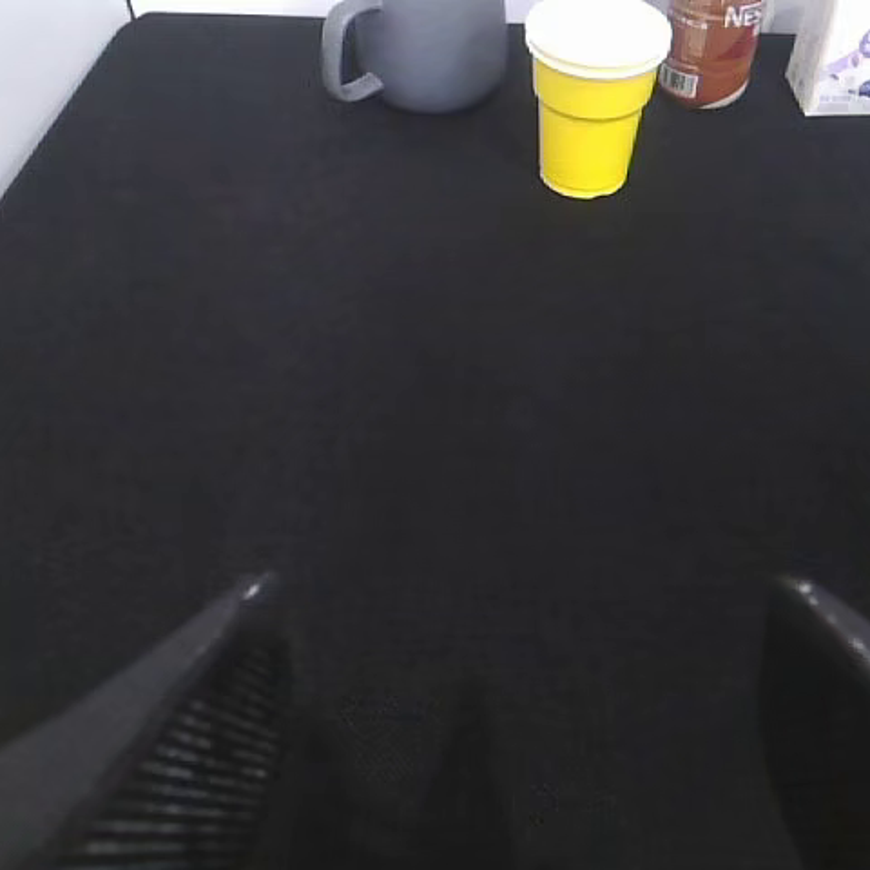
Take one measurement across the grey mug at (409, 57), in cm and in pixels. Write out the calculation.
Physical span ~ 11.1 cm
Opposite edges: (321, 57), (506, 57)
Apparent span = 506 - 321 = 185 px
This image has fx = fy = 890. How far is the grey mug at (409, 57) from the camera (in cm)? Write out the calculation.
Depth = focal length * physical span / apparent span = 890 * 11.1 / 185 = 53.4 cm
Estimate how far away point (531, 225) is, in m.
0.46
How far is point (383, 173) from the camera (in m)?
0.49
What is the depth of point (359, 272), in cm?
43.1
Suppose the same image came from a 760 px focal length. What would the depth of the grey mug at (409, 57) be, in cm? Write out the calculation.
Depth = focal length * physical span / apparent span = 760 * 11.1 / 185 = 45.6 cm
